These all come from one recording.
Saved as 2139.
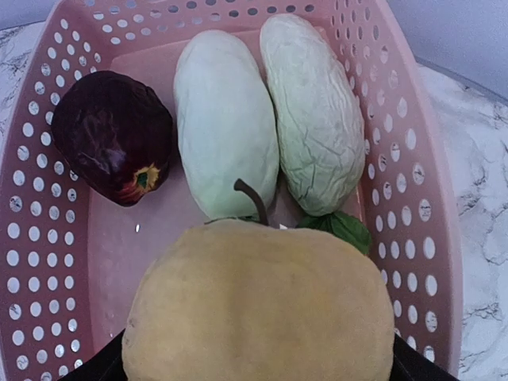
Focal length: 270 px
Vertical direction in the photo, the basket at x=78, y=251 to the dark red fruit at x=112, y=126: up.
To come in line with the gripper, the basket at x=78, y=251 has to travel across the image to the right.
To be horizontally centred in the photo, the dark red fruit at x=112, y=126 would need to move right.
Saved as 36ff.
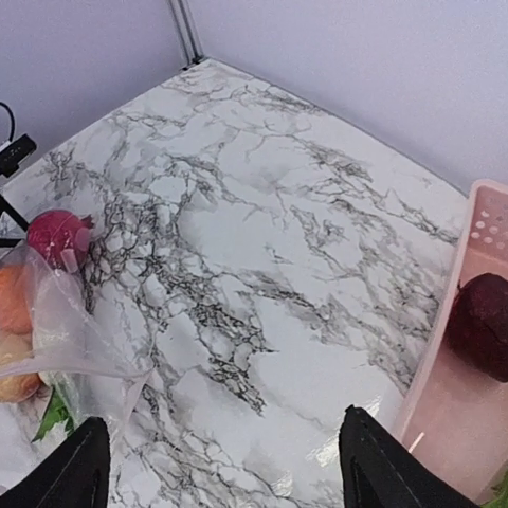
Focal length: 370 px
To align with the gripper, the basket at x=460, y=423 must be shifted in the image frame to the left.
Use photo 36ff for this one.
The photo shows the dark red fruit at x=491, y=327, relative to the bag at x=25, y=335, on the right.
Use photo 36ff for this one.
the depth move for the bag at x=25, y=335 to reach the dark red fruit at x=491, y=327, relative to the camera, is closer
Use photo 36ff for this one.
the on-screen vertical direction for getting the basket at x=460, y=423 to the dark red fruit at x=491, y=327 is up
